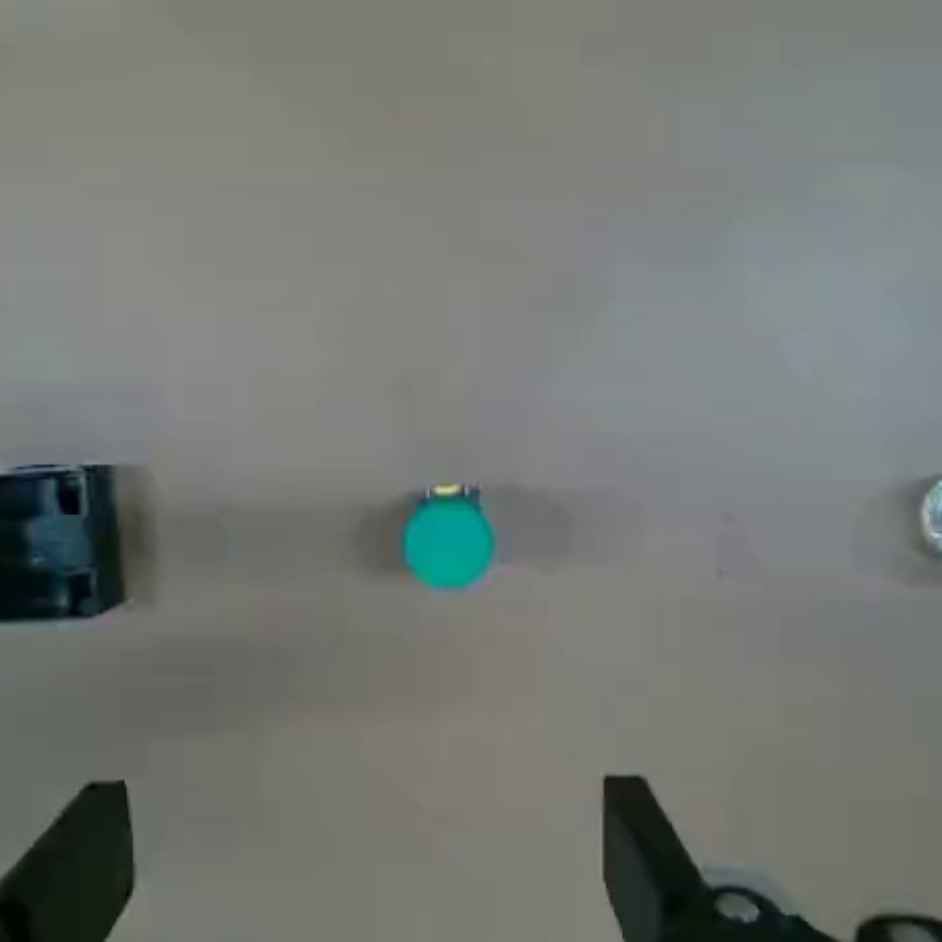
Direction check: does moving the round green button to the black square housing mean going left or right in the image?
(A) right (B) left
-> B
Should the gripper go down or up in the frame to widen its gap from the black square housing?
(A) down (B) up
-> A
